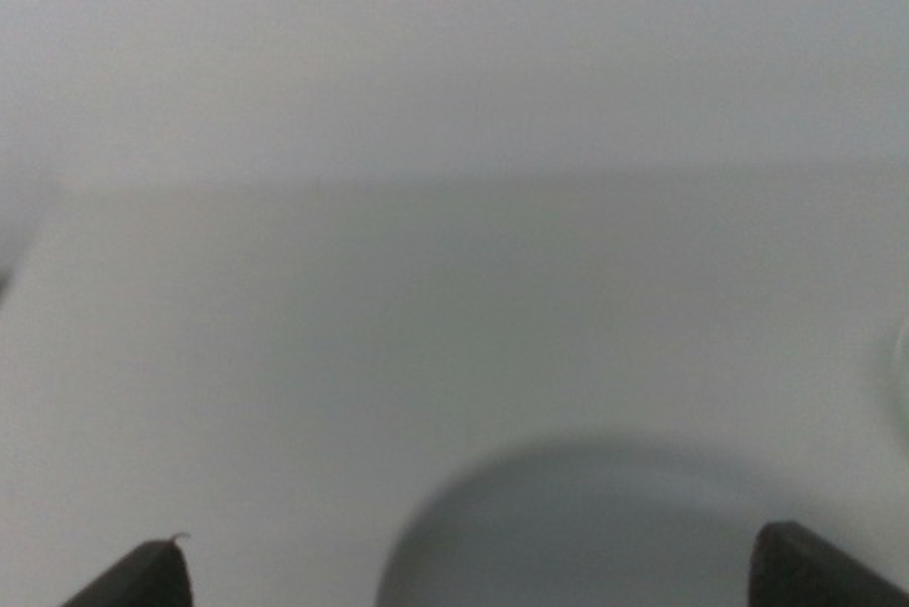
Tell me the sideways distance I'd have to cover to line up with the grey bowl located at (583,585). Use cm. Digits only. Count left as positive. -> -4.7
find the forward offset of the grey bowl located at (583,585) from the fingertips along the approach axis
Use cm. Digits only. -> 18.2
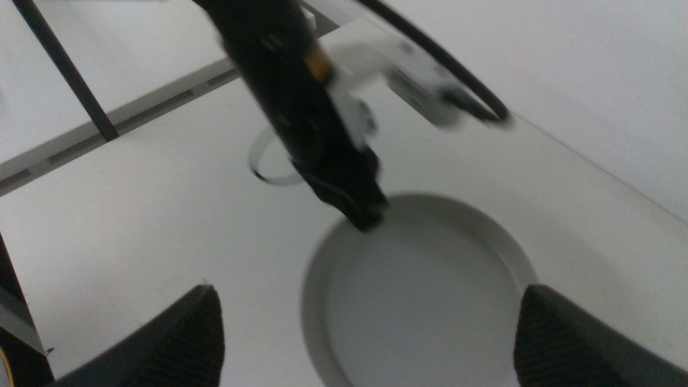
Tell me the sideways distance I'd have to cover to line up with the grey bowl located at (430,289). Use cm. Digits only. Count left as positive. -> -8.1
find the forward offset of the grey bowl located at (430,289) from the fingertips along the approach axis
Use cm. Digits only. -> 32.4
